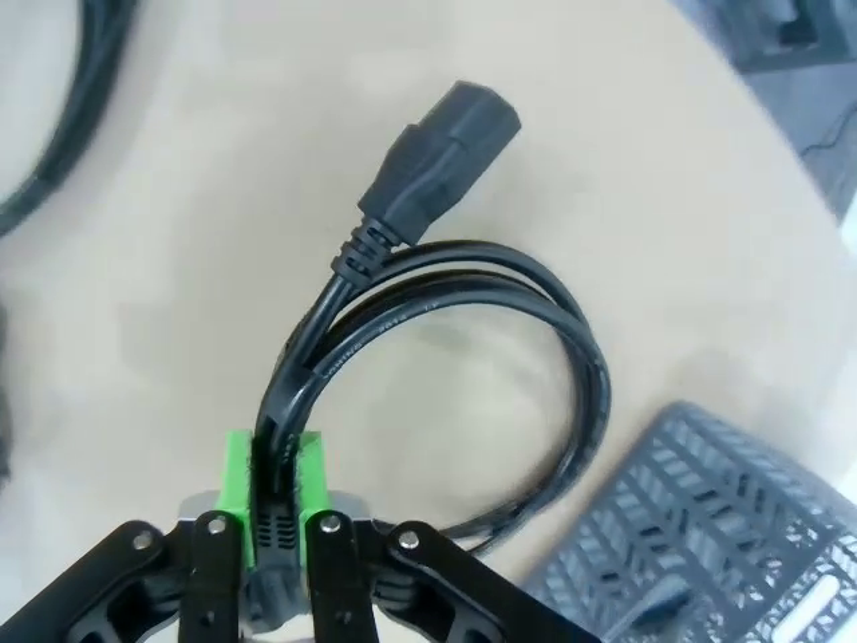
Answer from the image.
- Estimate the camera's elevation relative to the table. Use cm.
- 17.5 centimetres
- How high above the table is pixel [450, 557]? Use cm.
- 11.3 centimetres
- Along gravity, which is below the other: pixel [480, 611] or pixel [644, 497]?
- pixel [644, 497]
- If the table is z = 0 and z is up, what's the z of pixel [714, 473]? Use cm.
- 5.3 centimetres
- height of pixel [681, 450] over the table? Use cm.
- 2.7 centimetres
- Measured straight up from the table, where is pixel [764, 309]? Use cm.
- 0.0 centimetres
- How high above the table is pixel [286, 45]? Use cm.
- 0.0 centimetres
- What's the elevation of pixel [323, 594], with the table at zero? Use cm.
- 12.1 centimetres
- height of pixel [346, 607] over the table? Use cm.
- 12.4 centimetres
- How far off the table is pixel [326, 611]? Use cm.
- 12.5 centimetres
